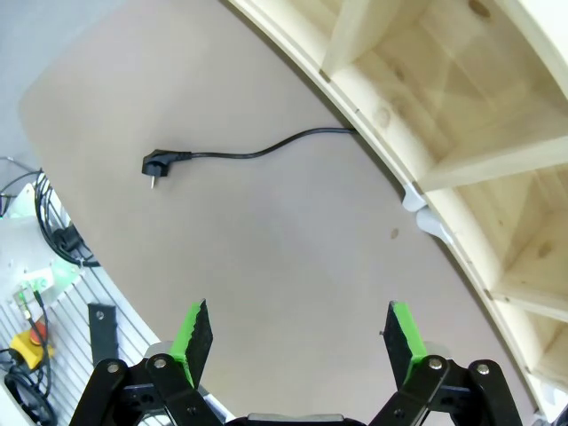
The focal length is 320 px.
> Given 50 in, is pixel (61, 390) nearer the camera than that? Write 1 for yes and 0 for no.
1
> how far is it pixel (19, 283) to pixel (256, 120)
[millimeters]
roughly 526 mm
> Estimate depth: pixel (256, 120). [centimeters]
roughly 43.6 cm
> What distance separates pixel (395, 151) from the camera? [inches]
roughly 14.6 in
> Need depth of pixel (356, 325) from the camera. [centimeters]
roughly 43.5 cm
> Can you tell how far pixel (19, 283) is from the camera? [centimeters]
roughly 44.6 cm
